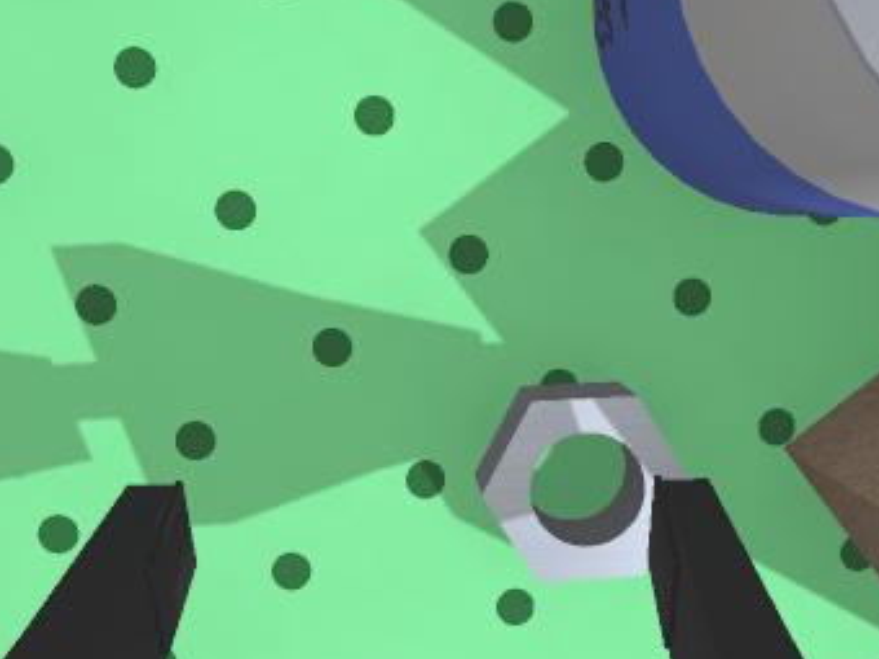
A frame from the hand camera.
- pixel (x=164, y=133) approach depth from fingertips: 5 cm
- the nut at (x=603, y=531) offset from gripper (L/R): right by 3 cm
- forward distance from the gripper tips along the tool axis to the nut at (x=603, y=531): 2 cm
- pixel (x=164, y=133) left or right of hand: left
